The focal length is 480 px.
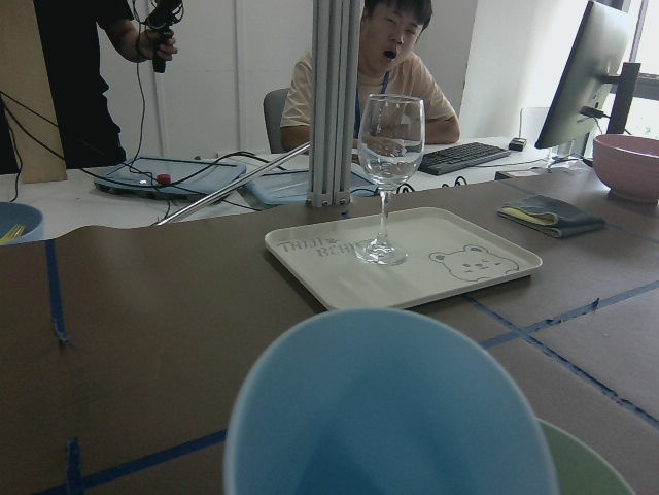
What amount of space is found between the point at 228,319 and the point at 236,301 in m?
0.03

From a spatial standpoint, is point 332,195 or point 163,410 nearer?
point 163,410

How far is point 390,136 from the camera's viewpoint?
0.53 m

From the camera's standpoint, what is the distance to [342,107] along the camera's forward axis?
2.318 feet

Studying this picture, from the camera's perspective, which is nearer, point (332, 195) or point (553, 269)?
point (553, 269)

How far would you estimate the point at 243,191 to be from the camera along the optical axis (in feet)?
3.52

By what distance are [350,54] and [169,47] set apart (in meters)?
0.80

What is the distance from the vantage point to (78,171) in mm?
1159

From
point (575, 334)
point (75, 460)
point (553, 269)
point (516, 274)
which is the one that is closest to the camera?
point (75, 460)

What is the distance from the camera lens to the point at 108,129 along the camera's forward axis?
149.7 centimetres

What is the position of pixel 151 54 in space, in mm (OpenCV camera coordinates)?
(-498, -548, 1337)

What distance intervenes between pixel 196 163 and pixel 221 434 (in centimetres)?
95.4

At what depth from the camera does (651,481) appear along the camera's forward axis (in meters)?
0.33

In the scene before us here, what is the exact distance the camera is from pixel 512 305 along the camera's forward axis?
1.733ft

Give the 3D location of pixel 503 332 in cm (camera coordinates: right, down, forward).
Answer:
(17.3, 8.2, 47.9)

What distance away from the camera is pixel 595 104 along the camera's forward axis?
1.26m

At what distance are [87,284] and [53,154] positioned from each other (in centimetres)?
70.7

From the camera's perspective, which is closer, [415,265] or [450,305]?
[450,305]

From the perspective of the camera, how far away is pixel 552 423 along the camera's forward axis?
37.1 cm

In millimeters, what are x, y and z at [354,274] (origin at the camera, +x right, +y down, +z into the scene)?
(29, 29, 566)

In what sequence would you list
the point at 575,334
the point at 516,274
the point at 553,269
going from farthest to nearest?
the point at 553,269 > the point at 516,274 > the point at 575,334

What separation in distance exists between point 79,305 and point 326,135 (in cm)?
40.9

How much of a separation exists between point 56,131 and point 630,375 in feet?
3.75
